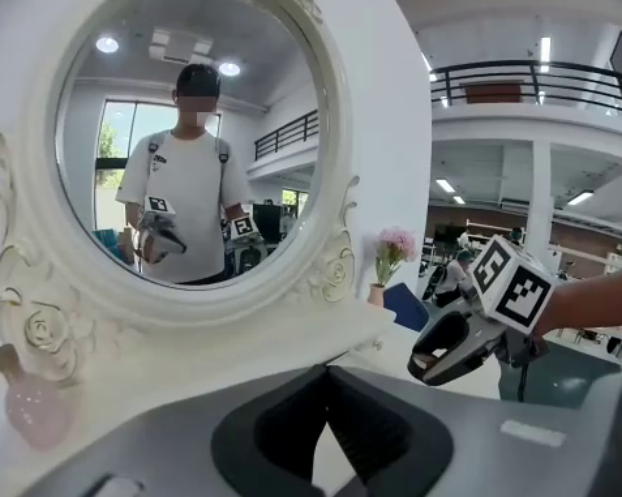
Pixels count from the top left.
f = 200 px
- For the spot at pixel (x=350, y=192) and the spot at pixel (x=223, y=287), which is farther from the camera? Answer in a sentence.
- In terms of distance to the camera, between the spot at pixel (x=350, y=192) and the spot at pixel (x=223, y=287) the larger belongs to the spot at pixel (x=350, y=192).
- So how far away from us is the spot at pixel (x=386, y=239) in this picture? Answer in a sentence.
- Measured from the camera, the spot at pixel (x=386, y=239) is 52.2 centimetres away.
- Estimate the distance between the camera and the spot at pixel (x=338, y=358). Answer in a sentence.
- Seen from the camera, the spot at pixel (x=338, y=358) lies at a depth of 30.3 centimetres.
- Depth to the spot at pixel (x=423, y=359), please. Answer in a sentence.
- Along the camera's viewing axis, the spot at pixel (x=423, y=359) is 22.3 centimetres out.
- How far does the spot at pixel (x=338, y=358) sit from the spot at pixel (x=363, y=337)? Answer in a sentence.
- The 3D distance between the spot at pixel (x=363, y=337) and the spot at pixel (x=338, y=358) comes to 7.5 centimetres.
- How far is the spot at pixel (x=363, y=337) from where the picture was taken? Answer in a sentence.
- The photo places the spot at pixel (x=363, y=337) at a depth of 35.1 centimetres.
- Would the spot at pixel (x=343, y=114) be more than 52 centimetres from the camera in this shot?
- Nope
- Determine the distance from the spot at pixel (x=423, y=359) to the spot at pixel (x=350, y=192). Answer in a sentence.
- The spot at pixel (x=423, y=359) and the spot at pixel (x=350, y=192) are 36.0 centimetres apart.
